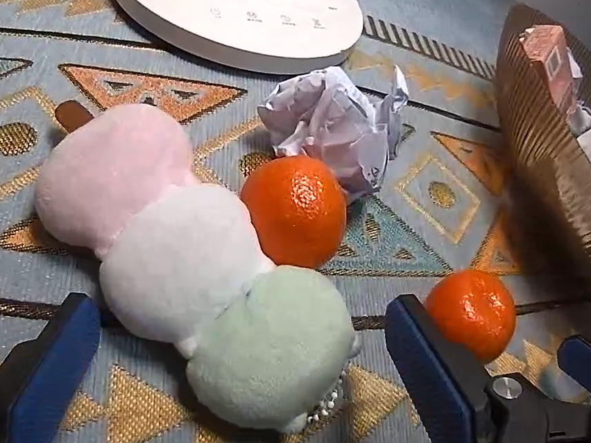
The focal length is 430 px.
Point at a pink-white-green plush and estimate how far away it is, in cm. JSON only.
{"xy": [121, 161], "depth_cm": 12.1}
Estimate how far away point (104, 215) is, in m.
0.12
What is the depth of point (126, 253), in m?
0.11
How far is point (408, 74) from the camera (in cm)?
25.4
